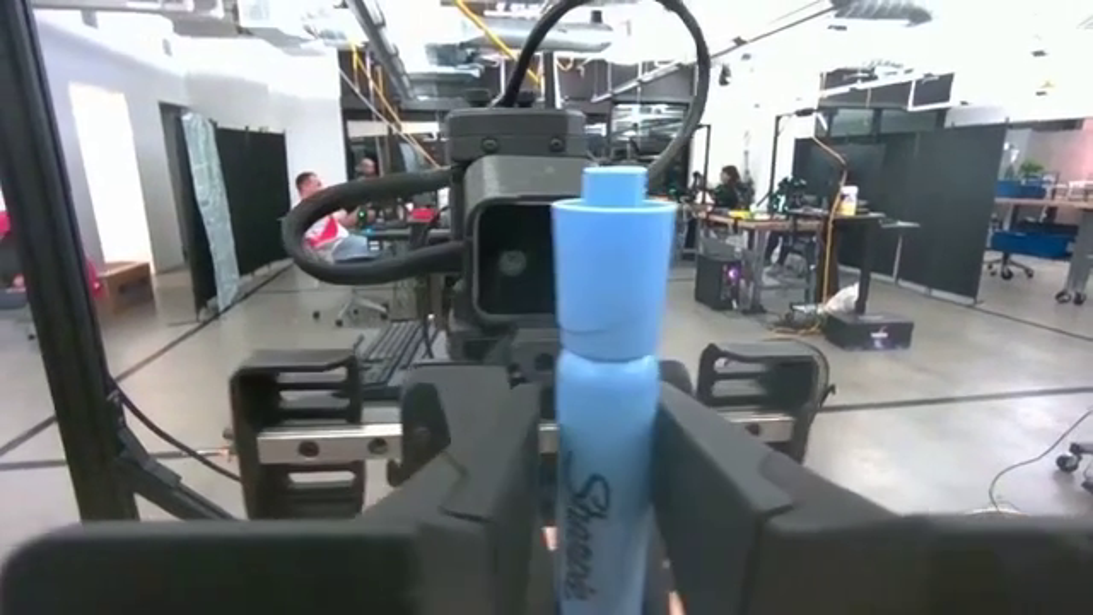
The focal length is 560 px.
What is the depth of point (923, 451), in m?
2.686
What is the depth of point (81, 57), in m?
4.442
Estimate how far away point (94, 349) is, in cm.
49.9
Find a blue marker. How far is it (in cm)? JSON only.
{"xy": [612, 228], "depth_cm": 7.8}
